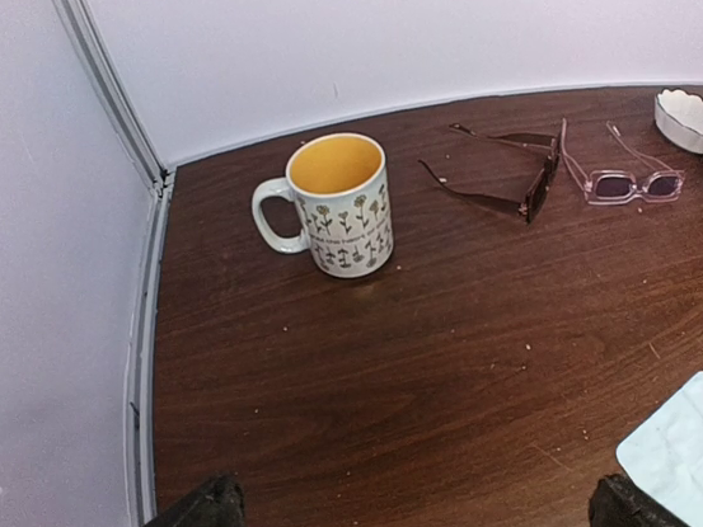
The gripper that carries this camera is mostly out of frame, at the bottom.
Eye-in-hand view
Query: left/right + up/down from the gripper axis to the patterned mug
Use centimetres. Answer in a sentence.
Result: For a straight-on approach to the patterned mug, shift the end effector 9 centimetres left and 2 centimetres up.
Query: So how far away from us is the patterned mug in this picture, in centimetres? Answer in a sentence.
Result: Relative to the camera, the patterned mug sits at a depth of 40 centimetres.
